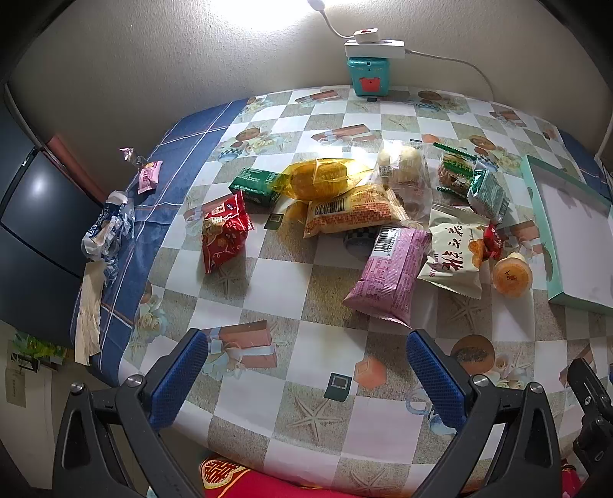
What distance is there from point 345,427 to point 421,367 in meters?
0.131

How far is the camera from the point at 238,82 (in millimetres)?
465

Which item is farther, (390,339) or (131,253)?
(131,253)

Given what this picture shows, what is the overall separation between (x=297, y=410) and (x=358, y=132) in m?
0.392

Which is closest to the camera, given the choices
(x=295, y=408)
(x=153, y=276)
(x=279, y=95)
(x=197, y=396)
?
(x=295, y=408)

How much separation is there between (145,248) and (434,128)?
53.6 cm

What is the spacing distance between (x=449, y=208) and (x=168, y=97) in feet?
2.597

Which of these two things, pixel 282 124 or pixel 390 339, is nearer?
pixel 390 339

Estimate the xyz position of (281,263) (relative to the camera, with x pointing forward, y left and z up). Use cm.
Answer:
(26.3, 2.7, 0.0)

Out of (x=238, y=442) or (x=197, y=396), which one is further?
(x=197, y=396)

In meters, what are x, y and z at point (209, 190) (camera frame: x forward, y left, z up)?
(0.355, 0.160, 0.121)

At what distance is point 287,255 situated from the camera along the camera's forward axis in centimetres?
26.6

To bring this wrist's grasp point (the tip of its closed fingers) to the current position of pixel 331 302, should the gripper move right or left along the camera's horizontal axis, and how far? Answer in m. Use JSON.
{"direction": "right", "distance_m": 0.026}

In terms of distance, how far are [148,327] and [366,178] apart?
0.347 metres

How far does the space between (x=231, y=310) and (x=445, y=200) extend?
0.947ft

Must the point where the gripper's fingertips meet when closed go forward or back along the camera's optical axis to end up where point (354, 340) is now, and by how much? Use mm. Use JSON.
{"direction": "forward", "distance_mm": 79}

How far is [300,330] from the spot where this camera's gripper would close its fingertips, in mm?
100

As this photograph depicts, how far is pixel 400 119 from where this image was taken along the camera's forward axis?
33.5 centimetres

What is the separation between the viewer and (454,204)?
24.4 centimetres

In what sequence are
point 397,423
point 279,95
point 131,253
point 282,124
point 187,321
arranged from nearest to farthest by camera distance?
point 397,423
point 187,321
point 131,253
point 282,124
point 279,95

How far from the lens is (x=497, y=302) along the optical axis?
0.609 feet

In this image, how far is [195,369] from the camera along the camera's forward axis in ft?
0.302

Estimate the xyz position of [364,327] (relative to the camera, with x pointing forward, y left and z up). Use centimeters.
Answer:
(21.3, -5.6, -6.1)

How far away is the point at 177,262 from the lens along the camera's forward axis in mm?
302

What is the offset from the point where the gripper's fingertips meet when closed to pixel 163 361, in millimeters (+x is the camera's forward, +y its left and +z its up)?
(-53, 58, -6)

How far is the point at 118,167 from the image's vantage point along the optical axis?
645 mm

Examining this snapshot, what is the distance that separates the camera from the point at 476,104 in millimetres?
322
